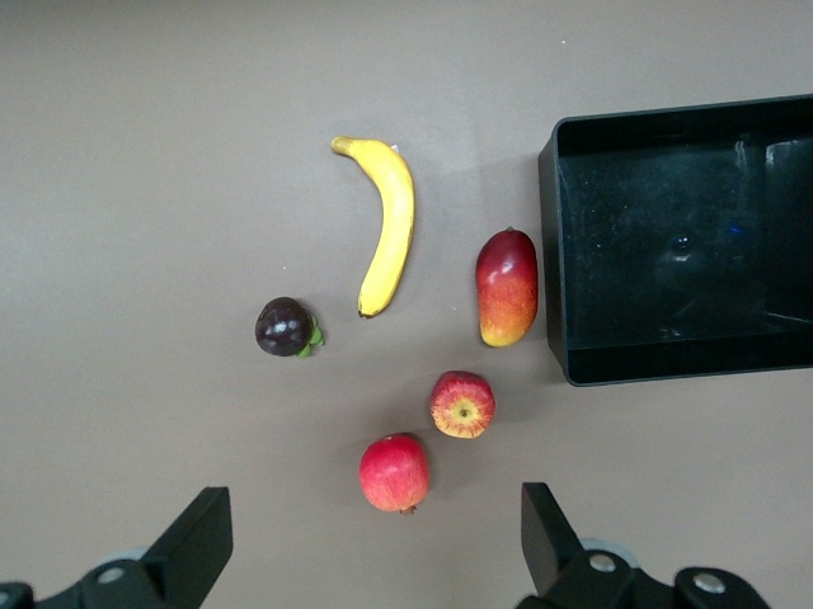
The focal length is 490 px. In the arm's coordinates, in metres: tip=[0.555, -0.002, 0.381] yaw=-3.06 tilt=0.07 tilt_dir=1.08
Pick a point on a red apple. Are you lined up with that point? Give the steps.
Red apple: pixel (461, 400)
Where the gripper would land: (415, 313)
Gap right in the picture ≈ 0.048 m
Gap up in the picture ≈ -0.079 m
Picture right, in the arm's axes = (cos(yaw), sin(yaw)) = (cos(-3.06), sin(-3.06)) = (-0.997, -0.082)
Picture up, in the arm's axes = (-sin(yaw), cos(yaw)) = (0.082, -0.997)
Move = gap right × picture right + gap up × picture up = 0.048 × (-0.997, -0.082) + (-0.079) × (0.082, -0.997) = (-0.054, 0.075) m
New position = tip + move = (0.555, -0.002) + (-0.054, 0.075) = (0.501, 0.073) m
Length of the move = √((-0.054)² + 0.075²) = 0.092 m
Lined up (within 0.02 m)? 0.092 ≥ 0.02, so no
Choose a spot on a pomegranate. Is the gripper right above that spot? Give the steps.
Pomegranate: pixel (394, 468)
Where the gripper would land: (415, 313)
Gap right in the picture ≈ -0.023 m
Gap up in the picture ≈ -0.153 m
Picture right, in the arm's axes = (cos(yaw), sin(yaw)) = (cos(-3.06), sin(-3.06)) = (-0.997, -0.082)
Picture up, in the arm's axes = (-sin(yaw), cos(yaw)) = (0.082, -0.997)
Move = gap right × picture right + gap up × picture up = -0.023 × (-0.997, -0.082) + (-0.153) × (0.082, -0.997) = (0.010, 0.154) m
New position = tip + move = (0.555, -0.002) + (0.010, 0.154) = (0.565, 0.152) m
Length of the move = √(0.010² + 0.154²) = 0.154 m
Lined up (within 0.02 m)? 0.154 ≥ 0.02, so no
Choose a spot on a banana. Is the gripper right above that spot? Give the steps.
Banana: pixel (382, 164)
Where the gripper would land: (415, 313)
Gap right in the picture ≈ -0.029 m
Gap up in the picture ≈ 0.158 m
Picture right, in the arm's axes = (cos(yaw), sin(yaw)) = (cos(-3.06), sin(-3.06)) = (-0.997, -0.082)
Picture up, in the arm's axes = (-sin(yaw), cos(yaw)) = (0.082, -0.997)
Move = gap right × picture right + gap up × picture up = -0.029 × (-0.997, -0.082) + 0.158 × (0.082, -0.997) = (0.042, -0.155) m
New position = tip + move = (0.555, -0.002) + (0.042, -0.155) = (0.597, -0.157) m
Length of the move = √(0.042² + (-0.155)²) = 0.161 m
Lined up (within 0.02 m)? 0.161 ≥ 0.02, so no
